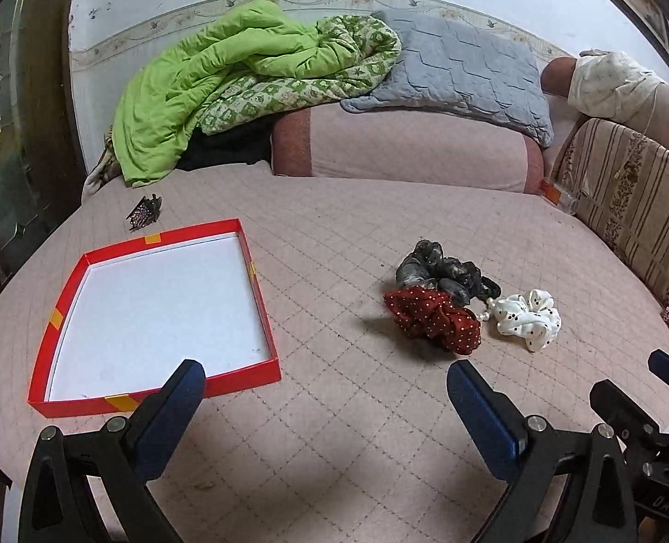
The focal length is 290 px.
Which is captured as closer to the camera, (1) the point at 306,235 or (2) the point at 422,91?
(1) the point at 306,235

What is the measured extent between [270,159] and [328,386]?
657 millimetres

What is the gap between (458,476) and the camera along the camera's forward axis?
0.519ft

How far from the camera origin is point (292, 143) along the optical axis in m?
0.64

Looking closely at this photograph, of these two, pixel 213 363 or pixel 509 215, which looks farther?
pixel 509 215

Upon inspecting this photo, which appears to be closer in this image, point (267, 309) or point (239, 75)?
point (267, 309)

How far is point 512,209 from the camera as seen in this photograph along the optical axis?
1.863ft

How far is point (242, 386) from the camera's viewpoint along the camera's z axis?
20.8 cm

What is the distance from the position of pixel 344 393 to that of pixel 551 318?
24.9 centimetres

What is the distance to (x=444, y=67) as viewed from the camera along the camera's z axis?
1.889 ft

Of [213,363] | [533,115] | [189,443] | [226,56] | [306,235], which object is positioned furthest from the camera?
[533,115]

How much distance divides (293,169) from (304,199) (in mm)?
183

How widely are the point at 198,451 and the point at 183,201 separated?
1.609 ft

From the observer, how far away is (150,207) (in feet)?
1.42

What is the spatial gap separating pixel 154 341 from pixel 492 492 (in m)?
0.33

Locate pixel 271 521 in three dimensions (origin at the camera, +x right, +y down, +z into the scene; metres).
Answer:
(-0.041, 0.166, 0.131)

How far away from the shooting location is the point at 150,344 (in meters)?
0.23

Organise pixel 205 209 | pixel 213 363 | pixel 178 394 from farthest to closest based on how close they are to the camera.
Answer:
pixel 205 209
pixel 213 363
pixel 178 394

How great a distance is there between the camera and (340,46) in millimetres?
537

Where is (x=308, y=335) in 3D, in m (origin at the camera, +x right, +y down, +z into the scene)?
(-0.026, 0.062, 0.273)

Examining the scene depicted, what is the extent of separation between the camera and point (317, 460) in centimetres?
17.1

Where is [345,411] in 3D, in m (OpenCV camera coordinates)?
(0.009, 0.111, 0.206)

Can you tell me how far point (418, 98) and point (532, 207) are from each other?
401 millimetres
